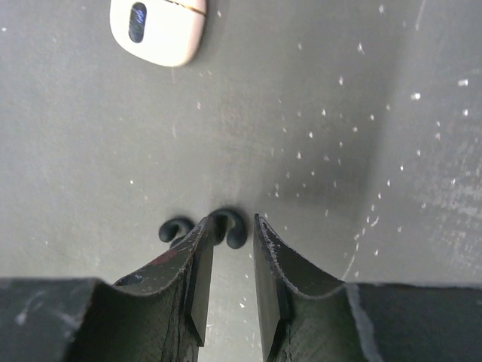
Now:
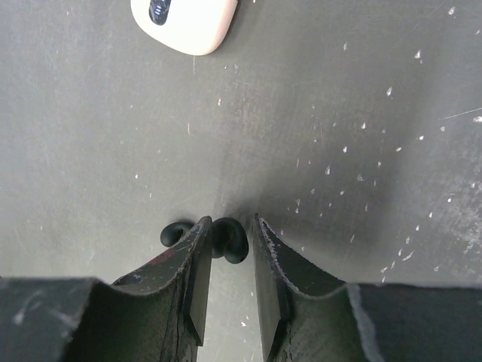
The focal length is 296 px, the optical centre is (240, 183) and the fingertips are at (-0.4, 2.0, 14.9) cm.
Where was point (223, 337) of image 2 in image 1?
[224, 321]
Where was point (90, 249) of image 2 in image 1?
[95, 256]
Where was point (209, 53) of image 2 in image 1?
[185, 63]
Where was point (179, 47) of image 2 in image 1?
[158, 61]
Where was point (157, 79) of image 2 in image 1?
[142, 91]
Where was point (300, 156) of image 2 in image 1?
[273, 145]
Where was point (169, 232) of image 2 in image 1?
[166, 229]
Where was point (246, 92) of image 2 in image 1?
[221, 94]
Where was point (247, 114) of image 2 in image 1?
[224, 113]
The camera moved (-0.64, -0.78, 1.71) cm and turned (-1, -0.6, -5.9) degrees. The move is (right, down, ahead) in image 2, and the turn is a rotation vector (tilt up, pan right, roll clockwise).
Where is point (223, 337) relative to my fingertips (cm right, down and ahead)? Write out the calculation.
In image 1: (224, 321)
Lens distortion: small
With the camera's turn undone = (224, 321) rotated by (1, 0.6, 5.9) degrees = (214, 312)
Parallax in y = 312 − 337 = -25 px
Pixels from centre = 312 − 183 = 129 px
Depth = (focal length × move down − pixels from centre × move ahead) / parallax = (296 × (-0.78) − 129 × 1.71) / (-25) = (-230.88 − 220.59) / (-25) = -451.47 / (-25) = 18.1 cm
Right of the camera = (x − centre x) × depth / focal length = (223 − 240) × 18.1 / 296 = -1.0 cm
Down from the camera = (y − centre y) × depth / focal length = (337 − 183) × 18.1 / 296 = 9.4 cm
Offset = (right, down, depth) − fingertips = (-1.0, 9.4, 18.1) − (-0.4, 2.0, 14.9) = (-0.6, 7.4, 3.2) cm
Between the fingers? no
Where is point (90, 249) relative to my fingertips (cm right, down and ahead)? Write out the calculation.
In image 1: (95, 256)
Lens distortion: small
With the camera's turn undone = (95, 256) rotated by (1, 0.6, 5.9) degrees = (93, 235)
Parallax in y = 235 − 249 = -14 px
Pixels from centre = 235 − 183 = 52 px
Depth = (focal length × move down − pixels from centre × move ahead) / parallax = (296 × (-0.78) − 52 × 1.71) / (-14) = (-230.88 − 88.92) / (-14) = -319.8 / (-14) = 22.8 cm
Right of the camera = (x − centre x) × depth / focal length = (90 − 240) × 22.8 / 296 = -11.6 cm
Down from the camera = (y − centre y) × depth / focal length = (249 − 183) × 22.8 / 296 = 5.1 cm
Offset = (right, down, depth) − fingertips = (-11.6, 5.1, 22.8) − (-0.4, 2.0, 14.9) = (-11.2, 3.1, 7.9) cm
Between the fingers? no
